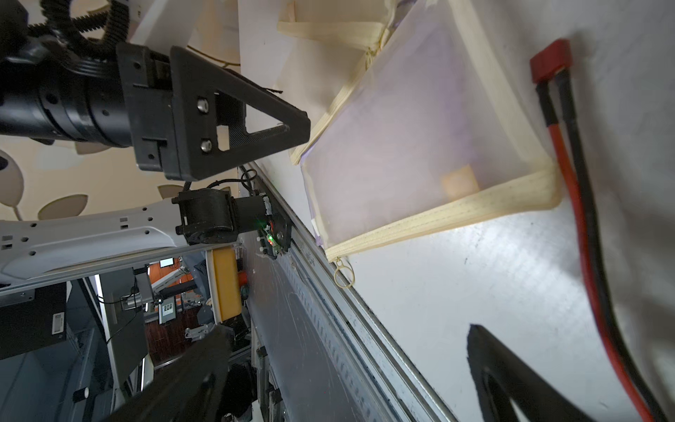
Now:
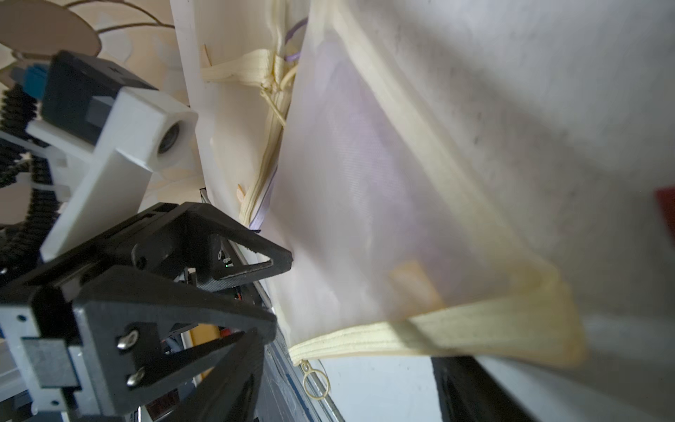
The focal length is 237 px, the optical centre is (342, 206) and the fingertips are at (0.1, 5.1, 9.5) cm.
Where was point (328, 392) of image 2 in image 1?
[352, 284]
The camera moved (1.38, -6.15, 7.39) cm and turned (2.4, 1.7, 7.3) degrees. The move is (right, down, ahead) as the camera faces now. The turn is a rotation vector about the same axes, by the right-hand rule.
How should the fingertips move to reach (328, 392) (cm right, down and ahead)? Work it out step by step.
In image 1: (352, 284)
Lens distortion: small
Without the rotation = (352, 284) rotated by (-2.4, -1.7, -7.3) degrees = (356, 294)
Shift in y = 294 − 392 = -98 px
Pixels from centre = 294 − 206 = 88 px
Depth = (focal length × move down − pixels from centre × move ahead) / shift = (237 × (-6.15) − 88 × 7.39) / (-98) = (-1457.55 − 650.32) / (-98) = -2107.87 / (-98) = 21.5 cm
Right of the camera ≈ -1.3 cm
Down from the camera ≈ 15.7 cm
Offset = (right, down, depth) − fingertips = (-1.3, 15.7, 21.5) − (0.1, 5.1, 9.5) = (-1.4, 10.6, 12.0) cm
Would the fingertips close on that exact spot? no
